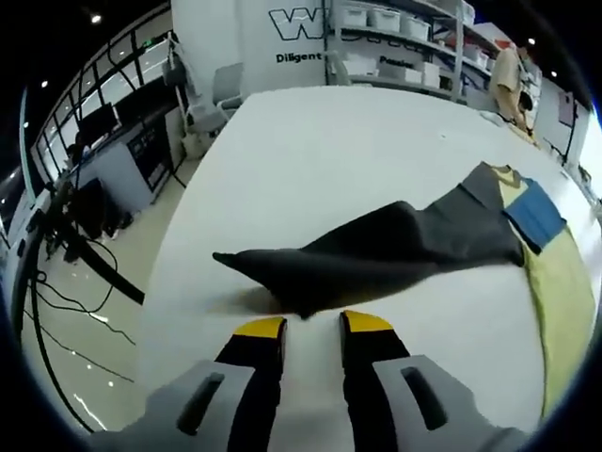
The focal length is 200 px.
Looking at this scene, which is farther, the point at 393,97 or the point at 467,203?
the point at 393,97

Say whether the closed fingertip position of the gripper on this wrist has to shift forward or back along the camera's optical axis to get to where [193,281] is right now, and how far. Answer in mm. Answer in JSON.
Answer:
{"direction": "forward", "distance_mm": 26}

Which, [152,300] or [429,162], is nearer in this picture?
[152,300]

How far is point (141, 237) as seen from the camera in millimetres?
1192

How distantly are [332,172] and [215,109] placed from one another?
200.7cm

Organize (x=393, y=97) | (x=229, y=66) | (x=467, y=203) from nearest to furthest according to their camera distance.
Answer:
(x=467, y=203)
(x=393, y=97)
(x=229, y=66)

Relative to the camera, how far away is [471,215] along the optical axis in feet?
0.562

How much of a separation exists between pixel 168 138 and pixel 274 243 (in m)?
2.061

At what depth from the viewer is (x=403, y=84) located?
1.532 meters

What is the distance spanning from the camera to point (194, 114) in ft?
5.380

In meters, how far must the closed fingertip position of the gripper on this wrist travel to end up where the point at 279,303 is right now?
0.020

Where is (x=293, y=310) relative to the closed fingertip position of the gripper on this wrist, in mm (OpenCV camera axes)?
(-6, 9, 7)

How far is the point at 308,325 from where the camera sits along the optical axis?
0.124 metres

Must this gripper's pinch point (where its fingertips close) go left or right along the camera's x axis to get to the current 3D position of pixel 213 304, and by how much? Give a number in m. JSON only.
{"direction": "left", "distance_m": 0.069}

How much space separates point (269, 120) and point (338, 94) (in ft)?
1.068

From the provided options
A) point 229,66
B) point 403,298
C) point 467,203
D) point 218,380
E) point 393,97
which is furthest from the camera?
point 229,66

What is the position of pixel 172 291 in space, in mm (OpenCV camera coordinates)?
(-119, 59, 143)

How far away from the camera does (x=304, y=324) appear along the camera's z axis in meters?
0.125

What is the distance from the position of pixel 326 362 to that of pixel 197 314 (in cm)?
10.4

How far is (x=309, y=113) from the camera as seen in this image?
41.4 centimetres

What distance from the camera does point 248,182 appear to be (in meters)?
0.238

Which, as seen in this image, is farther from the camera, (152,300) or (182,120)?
(182,120)

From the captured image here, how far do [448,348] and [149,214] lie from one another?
1958mm

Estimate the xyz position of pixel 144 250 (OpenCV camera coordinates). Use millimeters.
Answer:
(-1189, 176, 1112)

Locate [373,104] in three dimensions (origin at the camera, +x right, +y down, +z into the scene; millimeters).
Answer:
(196, -346, 471)

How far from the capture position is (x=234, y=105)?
1.436 metres

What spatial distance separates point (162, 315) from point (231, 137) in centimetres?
34.1
